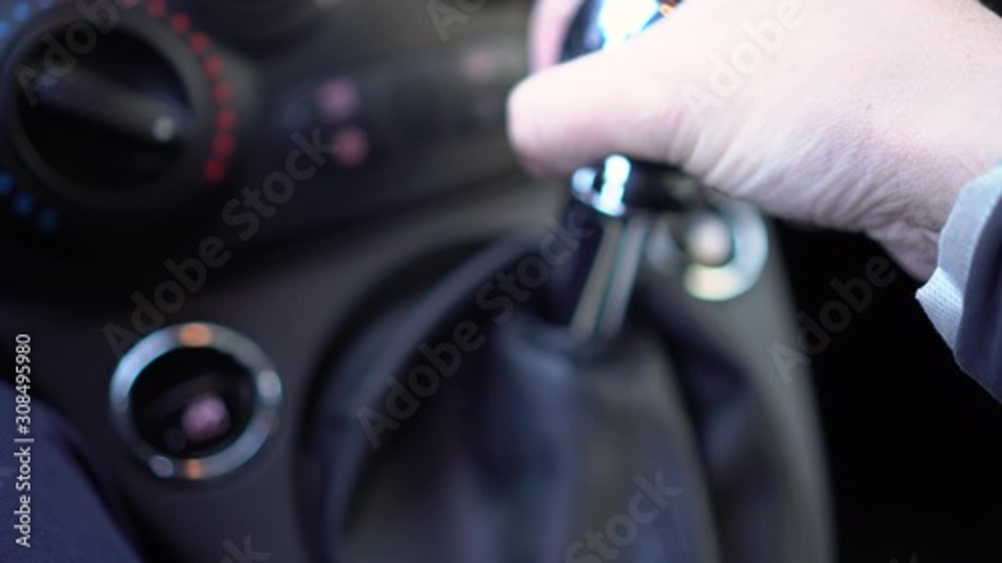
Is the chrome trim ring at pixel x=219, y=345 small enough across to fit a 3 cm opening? no
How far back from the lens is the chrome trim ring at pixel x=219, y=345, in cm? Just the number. 46.3
